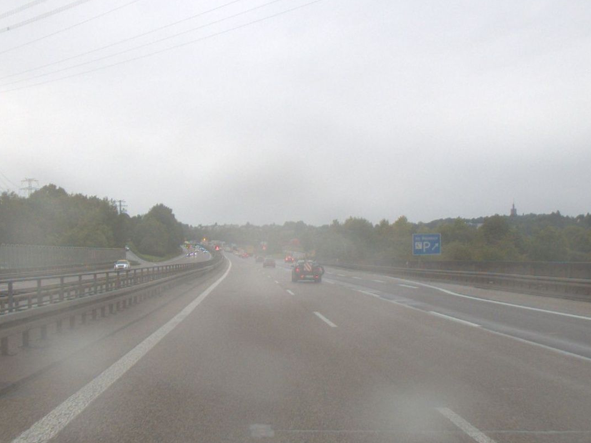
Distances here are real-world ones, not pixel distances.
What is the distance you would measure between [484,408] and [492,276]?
146 feet

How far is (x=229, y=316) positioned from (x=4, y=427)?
1675 centimetres

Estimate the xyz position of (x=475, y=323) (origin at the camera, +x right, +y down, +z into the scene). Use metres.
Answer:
(4.54, 2.47, 22.72)

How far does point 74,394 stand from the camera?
399 inches

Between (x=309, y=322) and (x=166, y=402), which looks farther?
(x=309, y=322)

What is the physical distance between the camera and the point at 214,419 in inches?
343

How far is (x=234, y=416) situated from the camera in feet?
28.8

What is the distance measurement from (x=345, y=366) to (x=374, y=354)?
6.12 ft

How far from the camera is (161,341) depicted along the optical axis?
55.7 ft

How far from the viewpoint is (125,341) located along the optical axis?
16853 mm

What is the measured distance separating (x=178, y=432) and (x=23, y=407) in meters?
2.22

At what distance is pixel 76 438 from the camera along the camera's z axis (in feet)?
25.4

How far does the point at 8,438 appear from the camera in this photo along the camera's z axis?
25.1 ft

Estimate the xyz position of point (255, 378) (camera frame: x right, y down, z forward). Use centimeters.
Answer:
(-53, 199, 1184)

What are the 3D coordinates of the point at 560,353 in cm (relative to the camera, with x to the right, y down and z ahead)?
(452, 215, 1536)

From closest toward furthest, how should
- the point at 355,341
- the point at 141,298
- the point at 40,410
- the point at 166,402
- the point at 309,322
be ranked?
the point at 40,410 → the point at 166,402 → the point at 355,341 → the point at 309,322 → the point at 141,298

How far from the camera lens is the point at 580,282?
39142mm

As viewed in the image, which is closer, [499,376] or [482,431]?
[482,431]

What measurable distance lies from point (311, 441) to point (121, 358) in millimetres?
7162

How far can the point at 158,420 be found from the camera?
865 cm

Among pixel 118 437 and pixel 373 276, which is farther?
pixel 373 276

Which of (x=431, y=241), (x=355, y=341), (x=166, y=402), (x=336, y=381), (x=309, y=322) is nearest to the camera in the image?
(x=166, y=402)

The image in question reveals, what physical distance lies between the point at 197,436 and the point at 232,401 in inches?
80.5
